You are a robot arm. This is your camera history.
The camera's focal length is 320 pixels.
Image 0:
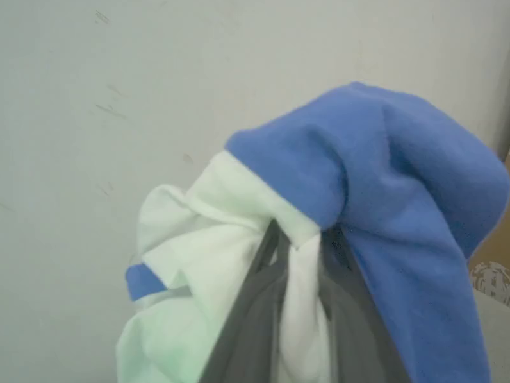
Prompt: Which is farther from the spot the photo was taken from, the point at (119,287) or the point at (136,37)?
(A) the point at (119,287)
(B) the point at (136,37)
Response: (A) the point at (119,287)

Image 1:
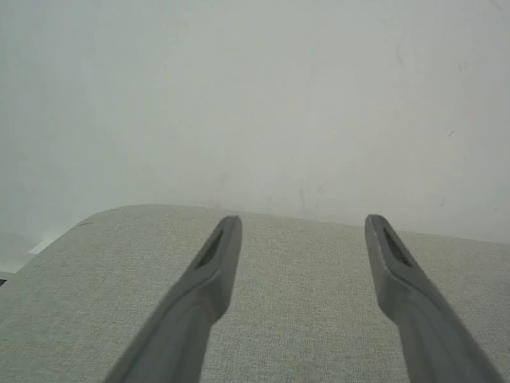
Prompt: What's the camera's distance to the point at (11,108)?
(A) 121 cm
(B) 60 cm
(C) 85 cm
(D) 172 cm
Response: (B) 60 cm

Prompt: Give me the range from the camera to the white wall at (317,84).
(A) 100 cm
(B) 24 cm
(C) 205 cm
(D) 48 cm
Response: (D) 48 cm

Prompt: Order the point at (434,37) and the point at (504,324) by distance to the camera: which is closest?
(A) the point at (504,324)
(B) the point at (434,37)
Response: (A) the point at (504,324)

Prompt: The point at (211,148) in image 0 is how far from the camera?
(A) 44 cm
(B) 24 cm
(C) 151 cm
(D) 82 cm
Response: (A) 44 cm

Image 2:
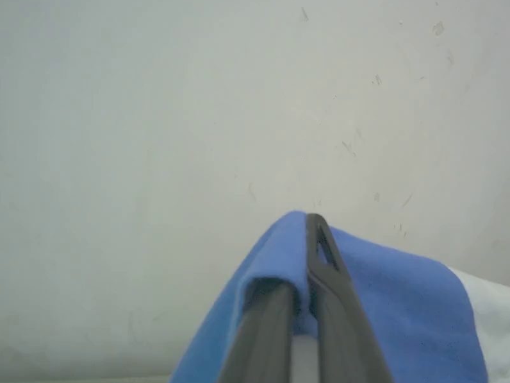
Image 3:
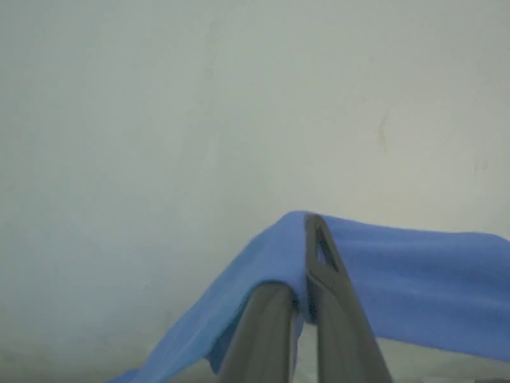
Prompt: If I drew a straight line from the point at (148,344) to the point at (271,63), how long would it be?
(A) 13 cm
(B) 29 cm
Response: (B) 29 cm

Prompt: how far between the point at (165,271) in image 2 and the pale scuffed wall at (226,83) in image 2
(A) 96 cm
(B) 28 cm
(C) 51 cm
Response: (B) 28 cm

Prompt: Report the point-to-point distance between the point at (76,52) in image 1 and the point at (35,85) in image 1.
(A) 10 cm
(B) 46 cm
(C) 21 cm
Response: (A) 10 cm

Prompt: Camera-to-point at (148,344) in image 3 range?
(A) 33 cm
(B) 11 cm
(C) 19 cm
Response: (A) 33 cm

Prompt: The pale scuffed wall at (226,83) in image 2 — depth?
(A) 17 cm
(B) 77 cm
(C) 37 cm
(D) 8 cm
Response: (C) 37 cm

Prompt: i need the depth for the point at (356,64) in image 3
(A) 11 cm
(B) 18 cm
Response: (B) 18 cm

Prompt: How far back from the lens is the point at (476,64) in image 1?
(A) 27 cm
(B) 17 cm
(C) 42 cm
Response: (C) 42 cm

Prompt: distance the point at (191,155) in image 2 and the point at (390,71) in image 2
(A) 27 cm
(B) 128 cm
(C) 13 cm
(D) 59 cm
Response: (A) 27 cm

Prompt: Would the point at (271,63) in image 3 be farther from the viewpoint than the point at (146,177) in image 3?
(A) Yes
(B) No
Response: (B) No

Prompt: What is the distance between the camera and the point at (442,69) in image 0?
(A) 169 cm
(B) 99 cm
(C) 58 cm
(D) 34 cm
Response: (C) 58 cm

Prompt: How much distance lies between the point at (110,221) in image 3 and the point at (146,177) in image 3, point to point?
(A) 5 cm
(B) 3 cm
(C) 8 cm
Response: (A) 5 cm

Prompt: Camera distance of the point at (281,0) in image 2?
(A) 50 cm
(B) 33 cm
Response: (B) 33 cm

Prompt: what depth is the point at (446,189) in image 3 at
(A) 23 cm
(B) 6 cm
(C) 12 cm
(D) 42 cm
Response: (A) 23 cm

